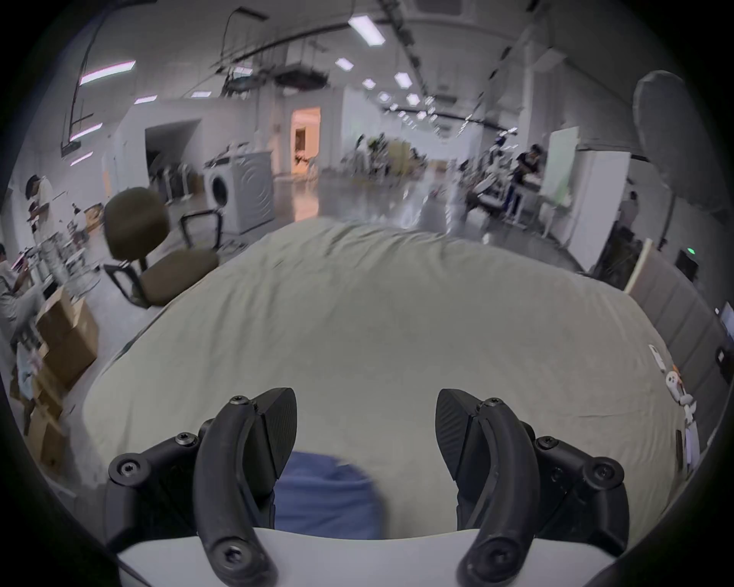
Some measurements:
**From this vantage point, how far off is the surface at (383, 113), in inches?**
208.4

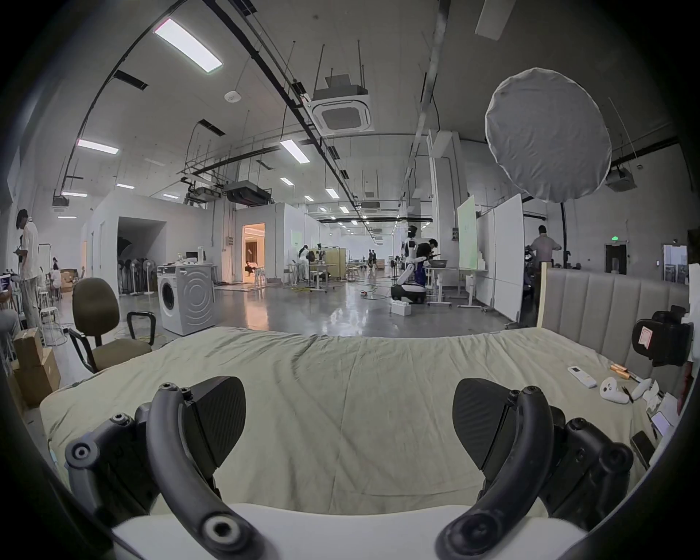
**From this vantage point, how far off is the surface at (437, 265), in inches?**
157.2

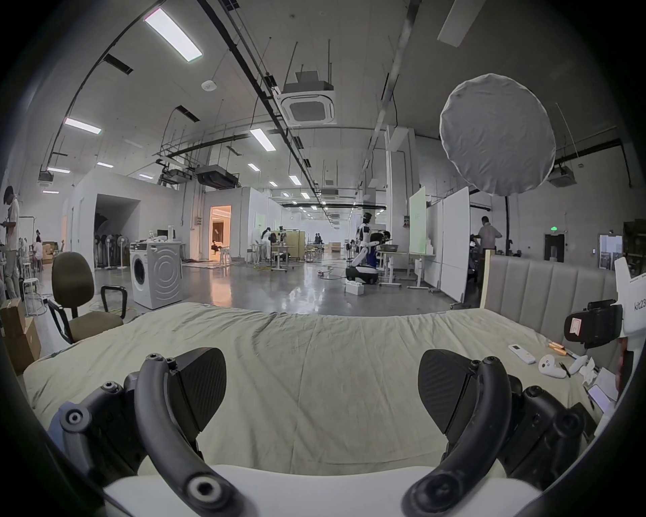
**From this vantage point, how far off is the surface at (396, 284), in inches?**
148.3

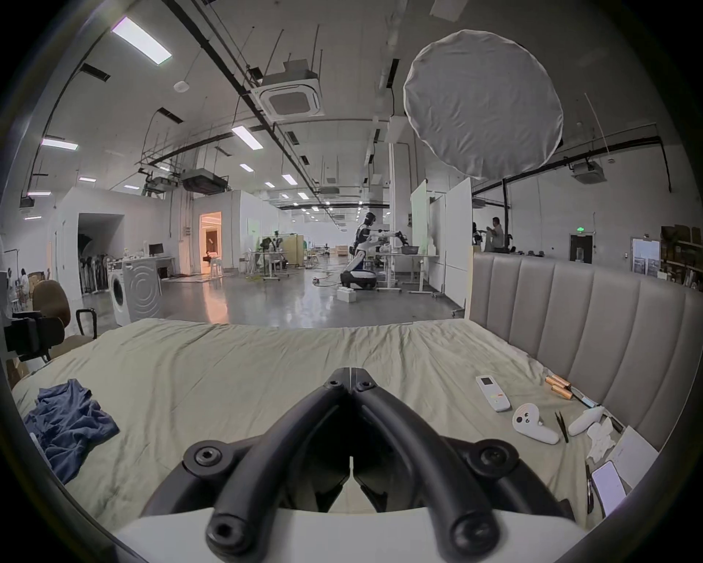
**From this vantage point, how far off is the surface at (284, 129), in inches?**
209.9

